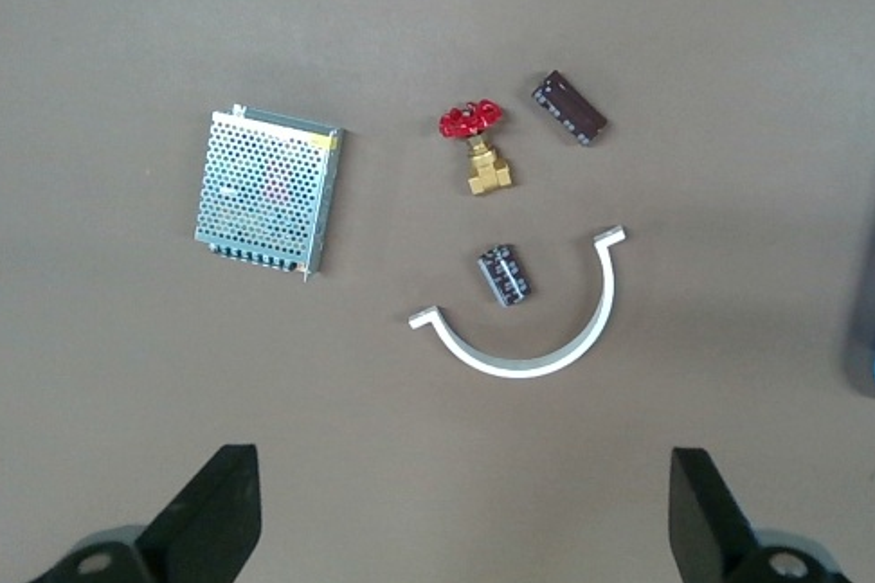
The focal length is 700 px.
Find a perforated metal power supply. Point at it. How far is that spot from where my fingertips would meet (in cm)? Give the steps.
Where the fingertips would meet: at (464, 485), depth ≈ 16.4 cm
Perforated metal power supply: at (272, 164), depth ≈ 57.1 cm
Ahead = object depth - fingertip depth = 57.1 - 16.4 = 40.7 cm
Right of the fingertips ≈ -18.2 cm
Down from the fingertips ≈ -10.9 cm
Straight-line distance = √(ahead² + right² + down²) = √(40.7² + (-18.2)² + (-10.9)²) = 45.9 cm
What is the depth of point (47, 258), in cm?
62.5
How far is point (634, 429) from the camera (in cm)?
63.1
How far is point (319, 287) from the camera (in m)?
0.621
